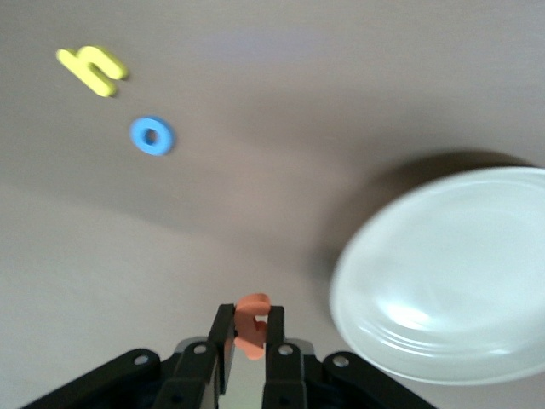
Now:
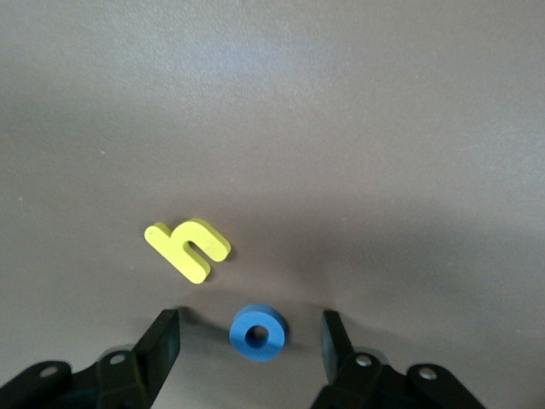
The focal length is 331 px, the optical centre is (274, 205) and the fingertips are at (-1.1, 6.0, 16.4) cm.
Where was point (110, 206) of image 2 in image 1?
[27, 32]
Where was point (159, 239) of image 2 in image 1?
[68, 59]
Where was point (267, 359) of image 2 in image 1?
[159, 153]
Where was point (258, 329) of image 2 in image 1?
[152, 132]
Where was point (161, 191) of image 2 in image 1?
[67, 22]
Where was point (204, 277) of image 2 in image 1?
[108, 91]
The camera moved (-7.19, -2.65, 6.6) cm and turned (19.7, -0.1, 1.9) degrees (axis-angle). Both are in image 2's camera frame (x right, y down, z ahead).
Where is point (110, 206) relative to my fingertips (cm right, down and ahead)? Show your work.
Same point in image 1: (27, 32)
Lens distortion: small
Corrected for the turn = (27, 32) rotated by (-19.7, 0.1, -1.9) degrees = (50, 166)
Shift in x = 50 - 110 = -60 px
Pixels from centre = 50 - 274 = -224 px
Depth = (focal length * move right - pixels from centre * move ahead) / shift = (331 * (-7.19) - (-224) * 6.6) / (-60) = (-2379.89 - (-1478.4)) / (-60) = -901.49 / (-60) = 15.0 cm
Right of the camera = (x - centre x) * depth / focal length = (110 - 274) * 15.0 / 331 = -7.4 cm
Down from the camera = (y - centre y) * depth / focal length = (206 - 205) * 15.0 / 331 = 0.0 cm
Offset = (right, down, depth) - fingertips = (-7.4, 0.0, 15.0) - (-1.1, 6.0, 16.4) = (-6.3, -6.0, -1.4) cm
Between the fingers? no
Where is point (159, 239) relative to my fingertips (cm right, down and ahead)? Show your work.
Same point in image 1: (68, 59)
Lens distortion: small
Corrected for the turn = (68, 59) rotated by (-19.7, 0.1, -1.9) degrees = (83, 187)
Shift in x = 83 - 159 = -76 px
Pixels from centre = 83 - 274 = -191 px
Depth = (focal length * move right - pixels from centre * move ahead) / shift = (331 * (-7.19) - (-191) * 6.6) / (-76) = (-2379.89 - (-1260.6)) / (-76) = -1119.29 / (-76) = 14.7 cm
Right of the camera = (x - centre x) * depth / focal length = (159 - 274) * 14.7 / 331 = -5.1 cm
Down from the camera = (y - centre y) * depth / focal length = (239 - 205) * 14.7 / 331 = 1.5 cm
Offset = (right, down, depth) - fingertips = (-5.1, 1.5, 14.7) - (-1.1, 6.0, 16.4) = (-4.0, -4.5, -1.7) cm
Between the fingers? no
